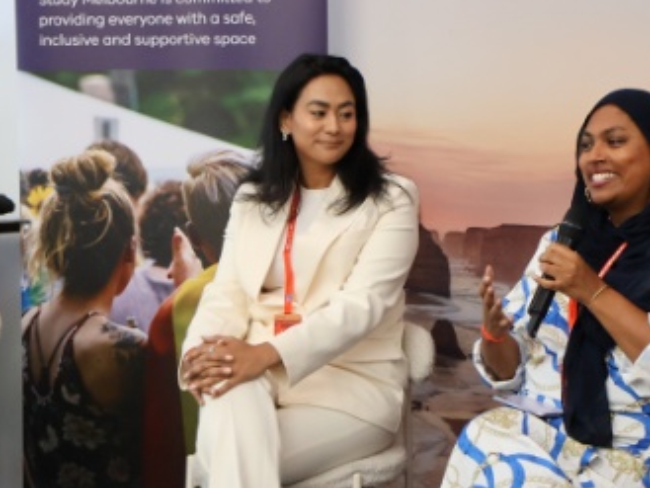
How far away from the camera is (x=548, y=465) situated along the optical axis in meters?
2.74

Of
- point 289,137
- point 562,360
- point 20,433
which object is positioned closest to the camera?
point 562,360

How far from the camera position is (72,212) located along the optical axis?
3.86 m

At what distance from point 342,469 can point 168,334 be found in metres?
0.82

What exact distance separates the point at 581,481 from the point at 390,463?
0.60 metres

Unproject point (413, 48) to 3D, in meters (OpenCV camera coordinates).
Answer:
(0.24, -0.53, 3.92)

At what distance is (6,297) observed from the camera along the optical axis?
4.68 metres

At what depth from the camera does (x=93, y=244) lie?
386 cm

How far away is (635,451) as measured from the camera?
282cm

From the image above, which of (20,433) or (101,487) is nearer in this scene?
(101,487)

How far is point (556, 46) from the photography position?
3.80m

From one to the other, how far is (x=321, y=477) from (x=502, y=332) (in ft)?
1.76

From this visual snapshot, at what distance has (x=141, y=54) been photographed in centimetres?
379

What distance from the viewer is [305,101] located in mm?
3451

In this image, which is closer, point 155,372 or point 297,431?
point 297,431

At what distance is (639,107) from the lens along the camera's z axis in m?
2.96

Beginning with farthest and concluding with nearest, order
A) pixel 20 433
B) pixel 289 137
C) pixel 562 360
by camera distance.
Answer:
pixel 20 433
pixel 289 137
pixel 562 360

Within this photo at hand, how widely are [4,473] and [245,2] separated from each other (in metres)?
1.85

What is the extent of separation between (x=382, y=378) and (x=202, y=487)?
479mm

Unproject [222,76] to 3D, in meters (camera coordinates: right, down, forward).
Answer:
(-0.26, -0.43, 3.74)

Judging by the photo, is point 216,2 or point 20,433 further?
point 20,433

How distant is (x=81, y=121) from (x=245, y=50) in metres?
0.48

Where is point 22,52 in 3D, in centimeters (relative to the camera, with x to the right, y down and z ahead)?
(-79, -50, 389)
